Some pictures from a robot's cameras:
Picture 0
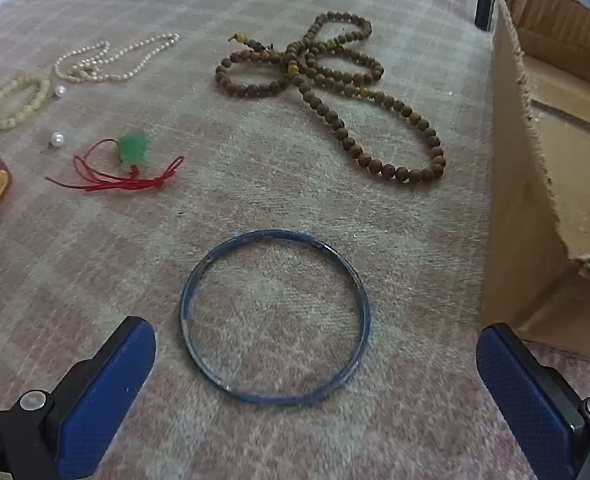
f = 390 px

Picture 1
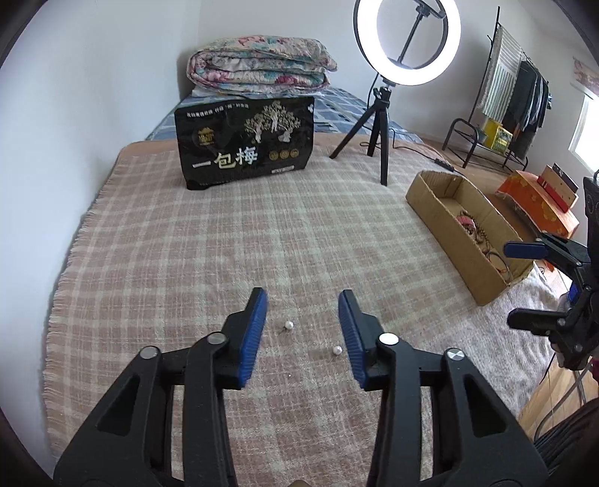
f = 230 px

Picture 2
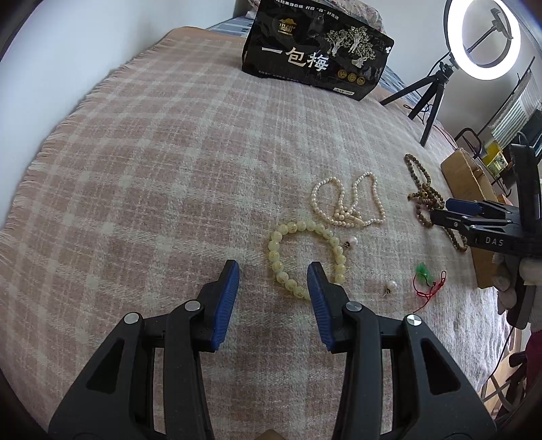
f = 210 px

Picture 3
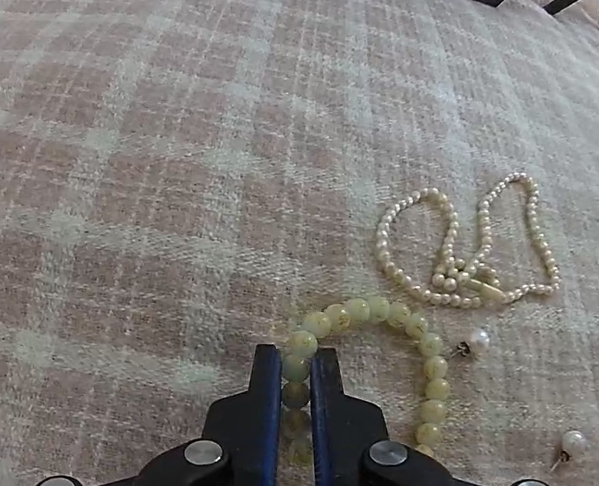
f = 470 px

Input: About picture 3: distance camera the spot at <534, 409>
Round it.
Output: The camera is 0.14 meters from the spot at <534, 409>.
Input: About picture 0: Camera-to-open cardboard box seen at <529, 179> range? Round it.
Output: Approximately 0.10 meters.
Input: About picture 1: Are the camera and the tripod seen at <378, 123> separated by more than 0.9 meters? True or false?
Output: False
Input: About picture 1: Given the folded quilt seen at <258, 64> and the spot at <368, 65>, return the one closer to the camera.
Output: The folded quilt seen at <258, 64>.
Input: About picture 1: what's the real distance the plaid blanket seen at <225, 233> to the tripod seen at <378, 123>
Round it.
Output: Around 0.39 meters, point to point.
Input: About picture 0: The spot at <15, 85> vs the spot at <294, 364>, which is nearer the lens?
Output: That's the spot at <294, 364>.
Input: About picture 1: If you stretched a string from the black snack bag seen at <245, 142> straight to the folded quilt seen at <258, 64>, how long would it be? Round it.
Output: About 0.86 meters.
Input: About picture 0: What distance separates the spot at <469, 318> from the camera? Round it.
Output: About 0.14 meters from the camera.
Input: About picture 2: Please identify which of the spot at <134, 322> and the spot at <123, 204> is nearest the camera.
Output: Looks like the spot at <134, 322>.
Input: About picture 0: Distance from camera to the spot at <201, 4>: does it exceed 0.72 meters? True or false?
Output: False
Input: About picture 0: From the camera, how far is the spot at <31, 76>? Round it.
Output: 0.23 meters from the camera.
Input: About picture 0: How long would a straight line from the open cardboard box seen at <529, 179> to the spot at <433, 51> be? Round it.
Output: The distance is about 0.19 meters.
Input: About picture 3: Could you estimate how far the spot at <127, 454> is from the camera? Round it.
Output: 0.11 meters.
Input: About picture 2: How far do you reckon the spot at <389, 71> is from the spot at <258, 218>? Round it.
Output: Roughly 1.39 meters in a straight line.
